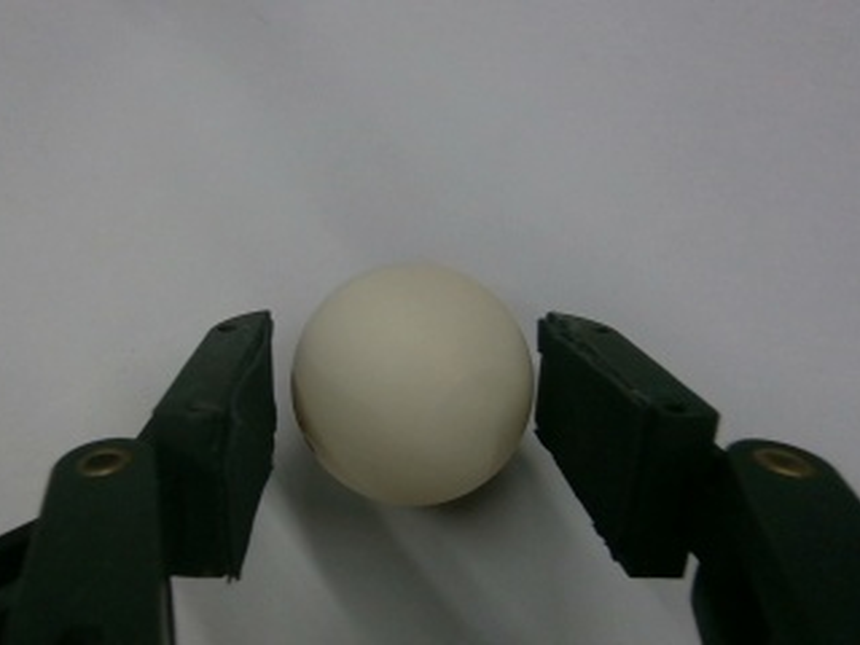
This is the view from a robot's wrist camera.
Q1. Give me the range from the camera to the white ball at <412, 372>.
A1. 80 millimeters

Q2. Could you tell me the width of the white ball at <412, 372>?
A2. 35 millimeters

